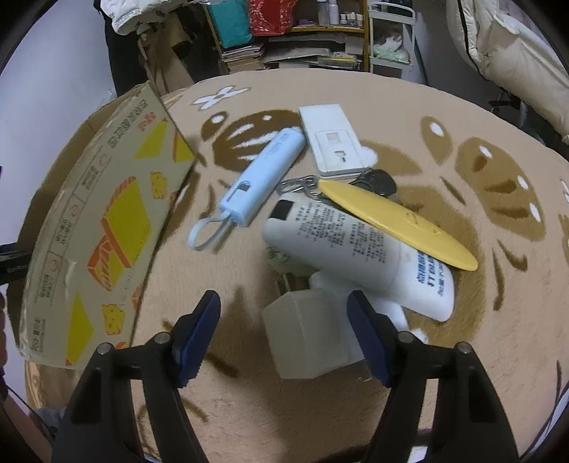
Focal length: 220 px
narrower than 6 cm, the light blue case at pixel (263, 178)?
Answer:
Yep
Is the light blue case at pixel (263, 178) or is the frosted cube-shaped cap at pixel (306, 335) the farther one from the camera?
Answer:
The light blue case
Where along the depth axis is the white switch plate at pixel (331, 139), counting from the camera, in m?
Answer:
0.197 m
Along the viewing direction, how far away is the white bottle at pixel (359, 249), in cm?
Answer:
11.3 cm
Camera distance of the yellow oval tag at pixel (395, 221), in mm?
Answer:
129 mm
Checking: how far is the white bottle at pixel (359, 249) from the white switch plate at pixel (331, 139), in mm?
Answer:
132 mm
